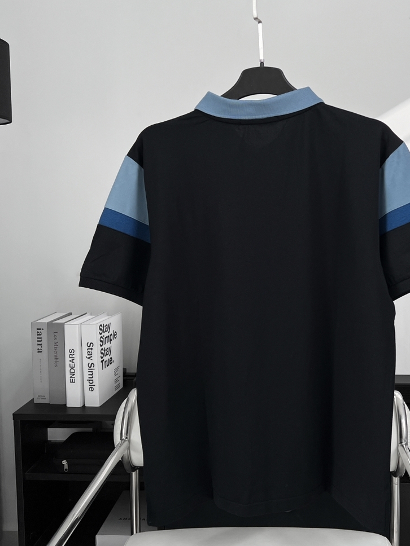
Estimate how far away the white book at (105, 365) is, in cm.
156.6
